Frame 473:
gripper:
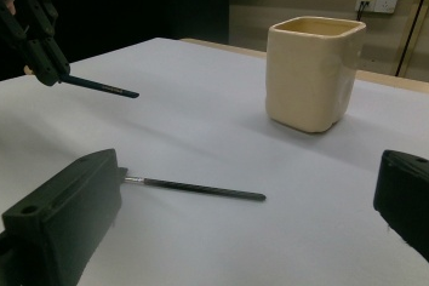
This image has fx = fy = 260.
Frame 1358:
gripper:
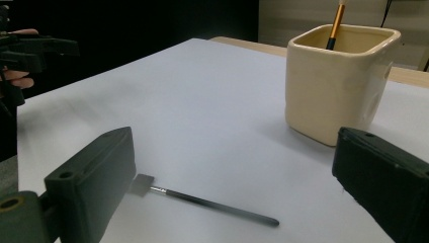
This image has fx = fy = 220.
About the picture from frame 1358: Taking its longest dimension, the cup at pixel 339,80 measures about 13.5 cm.
